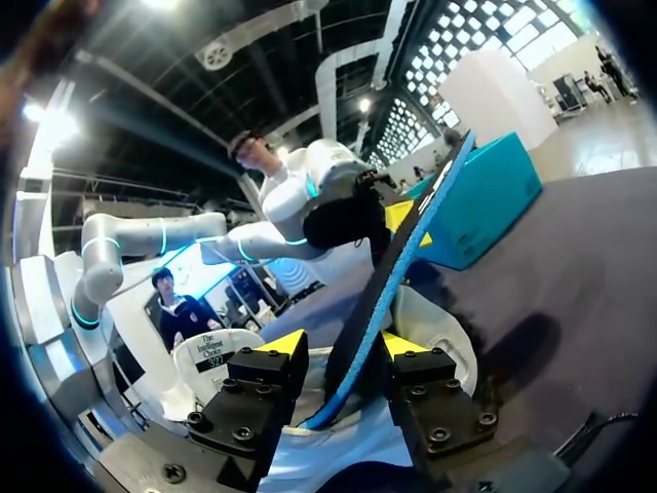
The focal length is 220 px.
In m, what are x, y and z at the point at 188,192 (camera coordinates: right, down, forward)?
(-4.854, -1.883, 5.340)

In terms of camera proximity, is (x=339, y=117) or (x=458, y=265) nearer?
(x=458, y=265)

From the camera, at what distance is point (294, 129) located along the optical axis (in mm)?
5986

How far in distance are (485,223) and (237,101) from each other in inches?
231.79

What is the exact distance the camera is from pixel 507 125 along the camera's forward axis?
3.37m

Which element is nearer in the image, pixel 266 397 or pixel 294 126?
pixel 266 397

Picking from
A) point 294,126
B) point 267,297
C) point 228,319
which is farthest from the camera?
point 294,126

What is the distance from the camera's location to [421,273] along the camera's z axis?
0.41m

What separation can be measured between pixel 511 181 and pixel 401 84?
26.285 feet

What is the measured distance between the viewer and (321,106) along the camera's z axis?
5.46 meters

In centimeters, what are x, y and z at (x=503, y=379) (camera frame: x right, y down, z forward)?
(12.8, 10.1, 11.4)

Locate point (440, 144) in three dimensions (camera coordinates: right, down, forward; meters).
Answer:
(3.174, -3.507, 5.867)

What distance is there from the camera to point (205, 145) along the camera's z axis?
4.39 meters

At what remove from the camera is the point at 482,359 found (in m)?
0.15

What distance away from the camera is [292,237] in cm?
41.4

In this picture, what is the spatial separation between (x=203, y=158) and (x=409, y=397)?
6.22 m

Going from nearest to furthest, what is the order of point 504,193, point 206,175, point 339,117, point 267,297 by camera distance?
point 504,193 → point 267,297 → point 206,175 → point 339,117

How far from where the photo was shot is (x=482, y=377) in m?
0.13

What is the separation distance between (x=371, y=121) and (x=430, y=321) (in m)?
8.71

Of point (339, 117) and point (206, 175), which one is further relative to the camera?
point (339, 117)

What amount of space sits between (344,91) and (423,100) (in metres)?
2.60

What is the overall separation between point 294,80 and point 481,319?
620.3 centimetres

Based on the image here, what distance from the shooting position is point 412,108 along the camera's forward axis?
19.645ft
